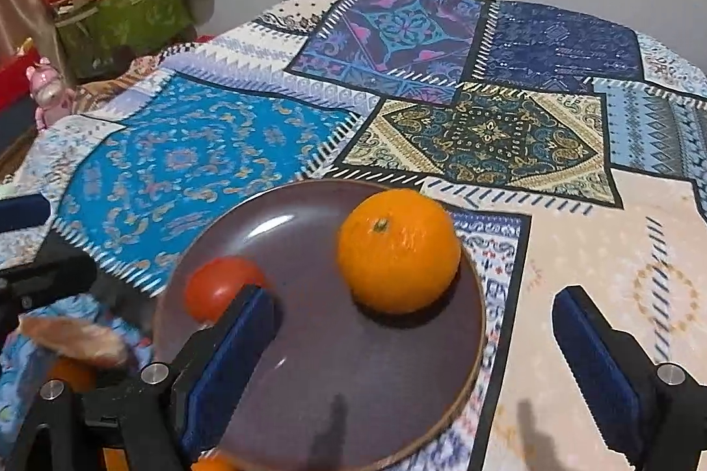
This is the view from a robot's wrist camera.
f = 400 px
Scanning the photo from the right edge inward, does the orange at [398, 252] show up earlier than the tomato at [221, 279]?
Yes.
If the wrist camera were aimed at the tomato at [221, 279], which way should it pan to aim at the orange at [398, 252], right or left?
Right.
